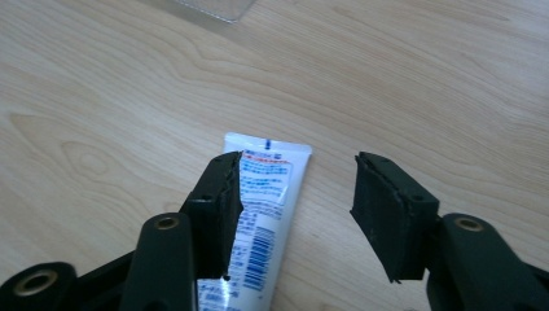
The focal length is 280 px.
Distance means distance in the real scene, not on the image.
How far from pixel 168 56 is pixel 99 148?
3.73 inches

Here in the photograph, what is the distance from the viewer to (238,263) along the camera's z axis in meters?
0.153

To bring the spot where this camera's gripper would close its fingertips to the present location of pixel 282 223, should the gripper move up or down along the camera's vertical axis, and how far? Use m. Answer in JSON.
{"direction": "down", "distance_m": 0.036}

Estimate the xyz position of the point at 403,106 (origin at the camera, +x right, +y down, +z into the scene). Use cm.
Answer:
(9.9, -3.7, 21.4)

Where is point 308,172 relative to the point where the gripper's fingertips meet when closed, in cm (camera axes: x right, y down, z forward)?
(1.5, 0.6, 8.2)

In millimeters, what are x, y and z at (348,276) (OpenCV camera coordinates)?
(45, 73, 168)

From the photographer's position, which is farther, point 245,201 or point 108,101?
point 108,101

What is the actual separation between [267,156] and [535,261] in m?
0.177

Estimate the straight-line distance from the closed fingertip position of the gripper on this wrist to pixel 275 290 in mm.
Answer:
91

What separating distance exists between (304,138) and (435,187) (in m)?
0.094

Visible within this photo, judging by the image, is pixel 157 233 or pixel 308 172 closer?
pixel 157 233

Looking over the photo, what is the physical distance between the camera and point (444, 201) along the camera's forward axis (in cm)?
18.5

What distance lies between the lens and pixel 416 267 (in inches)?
2.85

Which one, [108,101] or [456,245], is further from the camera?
[108,101]

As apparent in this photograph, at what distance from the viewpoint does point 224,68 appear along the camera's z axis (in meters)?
0.233

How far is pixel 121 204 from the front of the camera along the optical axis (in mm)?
190

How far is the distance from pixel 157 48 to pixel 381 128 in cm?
19.9

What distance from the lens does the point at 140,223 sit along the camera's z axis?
0.605 ft

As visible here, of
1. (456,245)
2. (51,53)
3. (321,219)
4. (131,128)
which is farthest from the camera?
(51,53)

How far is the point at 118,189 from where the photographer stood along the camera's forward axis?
0.194m

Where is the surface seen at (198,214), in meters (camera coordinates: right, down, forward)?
(-0.019, 0.015, 0.071)

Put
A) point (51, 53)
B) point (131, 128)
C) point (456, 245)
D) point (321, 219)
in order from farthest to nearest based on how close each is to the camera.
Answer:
point (51, 53) > point (131, 128) > point (321, 219) > point (456, 245)

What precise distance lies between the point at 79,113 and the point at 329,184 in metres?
0.200

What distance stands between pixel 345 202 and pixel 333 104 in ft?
0.252

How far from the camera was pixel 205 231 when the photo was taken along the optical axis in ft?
0.236

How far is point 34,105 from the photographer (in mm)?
224

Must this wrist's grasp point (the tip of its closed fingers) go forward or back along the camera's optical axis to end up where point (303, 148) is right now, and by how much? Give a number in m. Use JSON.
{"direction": "forward", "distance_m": 0.088}
